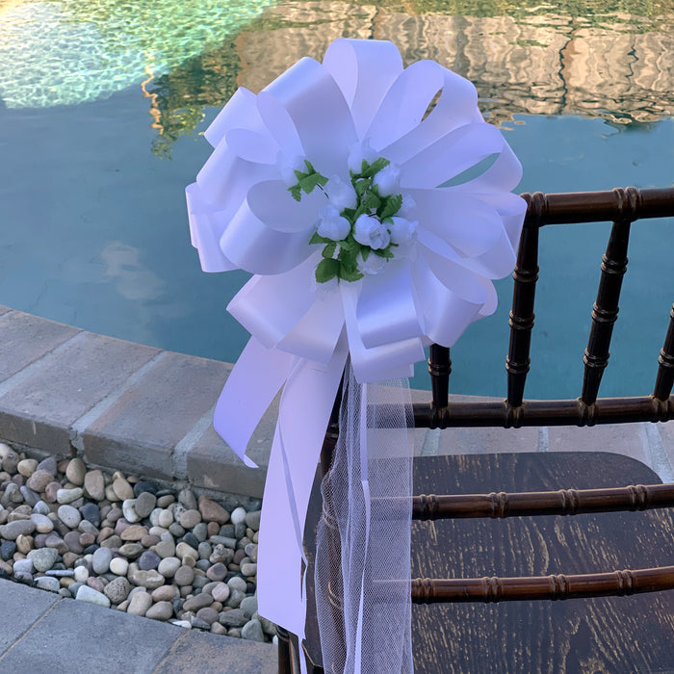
Of the chair spindle located at [523, 301] and the green foliage sprig located at [365, 205], the more distant from the viewpoint is the chair spindle.
The image puts the rosebud cluster located at [358, 217] at a depth of 25.9 in.
The estimated depth of pixel [339, 220] from the camera is 25.8 in.
A string stretched from the green foliage sprig located at [365, 205] to pixel [530, 240] would measure 5.5 in.
Pixel [530, 240] appears at a camera distance of 29.5 in.
The vector from the chair spindle located at [523, 301] to the rosebud cluster located at [358, 217] has a length of 6.9 in.
Relative to the camera, pixel [406, 219] sits at a depth of 26.3 in.
